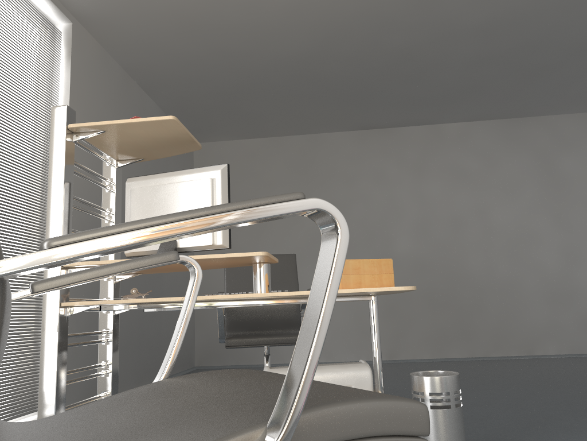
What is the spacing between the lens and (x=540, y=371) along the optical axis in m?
4.83

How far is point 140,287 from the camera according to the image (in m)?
4.91

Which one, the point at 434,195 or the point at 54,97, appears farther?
the point at 434,195

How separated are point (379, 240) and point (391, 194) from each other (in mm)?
618

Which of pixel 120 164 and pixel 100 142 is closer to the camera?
pixel 100 142

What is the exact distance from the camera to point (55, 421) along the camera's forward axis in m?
0.81

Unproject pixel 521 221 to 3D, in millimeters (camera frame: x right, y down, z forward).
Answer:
(2840, 18, 6321)

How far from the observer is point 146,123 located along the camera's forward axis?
2.14 m

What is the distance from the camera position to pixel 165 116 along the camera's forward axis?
6.90 ft

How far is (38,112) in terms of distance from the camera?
11.6 ft

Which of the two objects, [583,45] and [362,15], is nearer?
[362,15]

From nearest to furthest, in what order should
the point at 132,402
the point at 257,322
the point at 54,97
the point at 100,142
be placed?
the point at 132,402 → the point at 100,142 → the point at 257,322 → the point at 54,97

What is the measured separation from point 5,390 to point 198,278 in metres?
2.67

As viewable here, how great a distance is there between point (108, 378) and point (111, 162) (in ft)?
3.51

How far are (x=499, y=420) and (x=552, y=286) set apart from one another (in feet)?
12.5

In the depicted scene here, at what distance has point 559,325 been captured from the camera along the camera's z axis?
6070 millimetres

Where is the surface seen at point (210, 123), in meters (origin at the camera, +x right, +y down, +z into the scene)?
(-1.03, -1.20, 6.28)

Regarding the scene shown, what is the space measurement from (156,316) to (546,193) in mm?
4887

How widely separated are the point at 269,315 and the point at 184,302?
2.23m

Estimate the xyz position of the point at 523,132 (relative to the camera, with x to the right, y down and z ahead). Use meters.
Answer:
(2.95, -1.13, 6.51)

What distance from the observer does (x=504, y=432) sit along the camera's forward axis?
2627mm

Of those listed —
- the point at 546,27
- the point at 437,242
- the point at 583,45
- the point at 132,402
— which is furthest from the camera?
the point at 437,242

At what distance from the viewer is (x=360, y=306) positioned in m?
6.36
